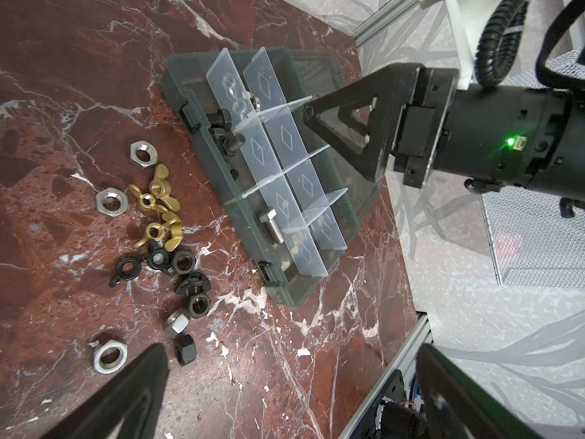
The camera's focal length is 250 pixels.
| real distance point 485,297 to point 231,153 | 651mm. |
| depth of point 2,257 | 186mm. |
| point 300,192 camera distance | 394mm. |
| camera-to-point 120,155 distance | 246mm. |
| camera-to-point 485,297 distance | 584mm. |
